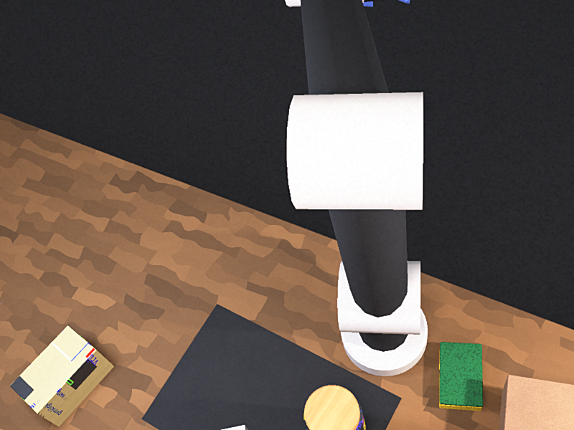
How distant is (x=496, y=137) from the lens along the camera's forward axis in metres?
2.119

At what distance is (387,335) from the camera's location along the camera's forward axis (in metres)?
0.997

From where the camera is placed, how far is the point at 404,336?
3.399 ft

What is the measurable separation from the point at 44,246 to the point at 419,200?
0.889m

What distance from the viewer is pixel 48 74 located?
254.2 centimetres

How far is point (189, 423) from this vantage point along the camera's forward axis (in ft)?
3.528

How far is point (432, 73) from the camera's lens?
7.480 ft

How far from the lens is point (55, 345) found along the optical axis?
1091 mm

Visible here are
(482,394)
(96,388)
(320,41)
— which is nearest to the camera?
(320,41)

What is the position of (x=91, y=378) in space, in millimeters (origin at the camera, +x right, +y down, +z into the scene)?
(-300, 251, 1106)

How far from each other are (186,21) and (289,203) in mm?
882

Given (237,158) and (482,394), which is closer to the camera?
(482,394)

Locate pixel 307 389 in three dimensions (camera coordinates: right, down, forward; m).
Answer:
(0.031, 0.261, 1.074)

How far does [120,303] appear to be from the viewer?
3.932 feet

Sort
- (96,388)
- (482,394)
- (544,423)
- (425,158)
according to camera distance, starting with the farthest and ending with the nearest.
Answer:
(425,158)
(96,388)
(482,394)
(544,423)

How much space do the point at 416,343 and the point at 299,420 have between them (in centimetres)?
20.4

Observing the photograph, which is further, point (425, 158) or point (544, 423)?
point (425, 158)

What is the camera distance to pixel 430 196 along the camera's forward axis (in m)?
2.052

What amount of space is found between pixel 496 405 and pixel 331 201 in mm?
580

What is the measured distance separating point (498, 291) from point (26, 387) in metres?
1.240

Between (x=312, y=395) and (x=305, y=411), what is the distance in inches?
0.89

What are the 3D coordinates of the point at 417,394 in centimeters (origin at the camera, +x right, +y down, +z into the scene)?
(18.9, 26.1, 104.7)
